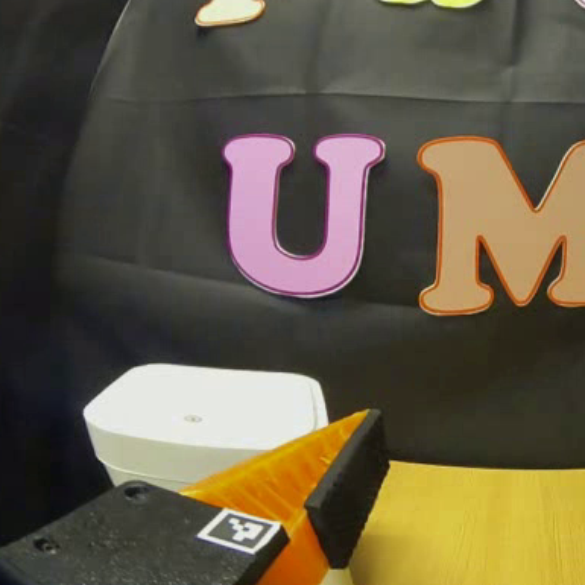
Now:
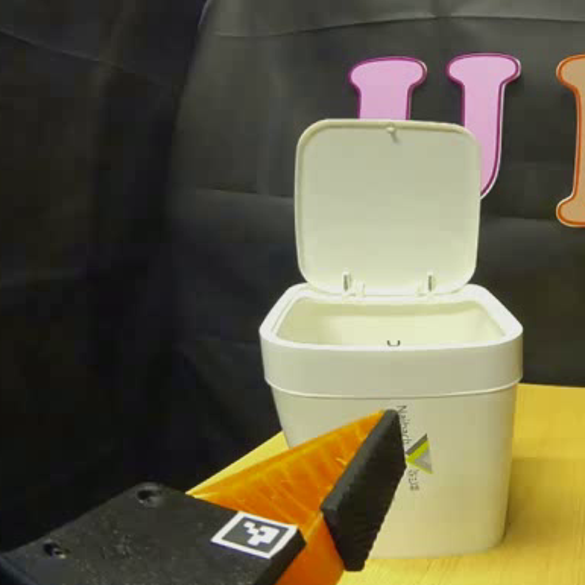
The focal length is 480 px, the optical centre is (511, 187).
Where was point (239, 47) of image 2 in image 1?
[126, 112]
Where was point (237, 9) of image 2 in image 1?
[128, 71]
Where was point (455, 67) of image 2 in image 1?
[321, 148]
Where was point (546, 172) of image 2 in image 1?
[410, 259]
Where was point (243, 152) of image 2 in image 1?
[124, 221]
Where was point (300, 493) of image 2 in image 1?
on the gripper
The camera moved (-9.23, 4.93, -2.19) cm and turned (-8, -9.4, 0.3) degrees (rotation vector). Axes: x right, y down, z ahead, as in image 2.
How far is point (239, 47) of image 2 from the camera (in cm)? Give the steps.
In image 1: (126, 112)
Lens distortion: too large to triangulate
Depth ≈ 83.6 cm
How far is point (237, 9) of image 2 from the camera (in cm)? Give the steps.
In image 1: (128, 71)
Lens distortion: too large to triangulate
Depth ≈ 84.1 cm
